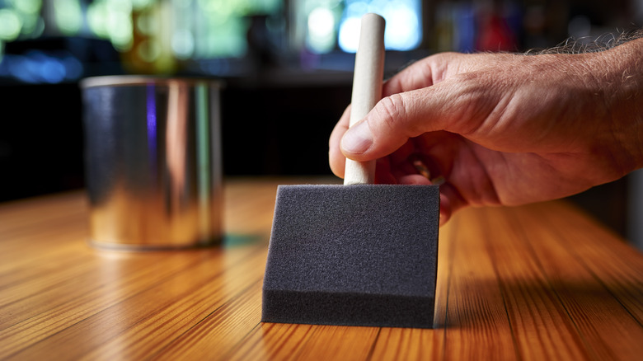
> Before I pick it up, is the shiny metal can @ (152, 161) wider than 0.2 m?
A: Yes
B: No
B
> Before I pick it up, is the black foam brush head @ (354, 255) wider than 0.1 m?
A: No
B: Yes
A
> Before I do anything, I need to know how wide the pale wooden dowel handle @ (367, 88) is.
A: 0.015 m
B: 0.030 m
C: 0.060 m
A
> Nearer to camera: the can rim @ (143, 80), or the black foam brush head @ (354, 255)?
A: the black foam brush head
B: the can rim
A
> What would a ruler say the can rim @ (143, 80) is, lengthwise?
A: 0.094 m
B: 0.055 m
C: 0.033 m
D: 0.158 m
A
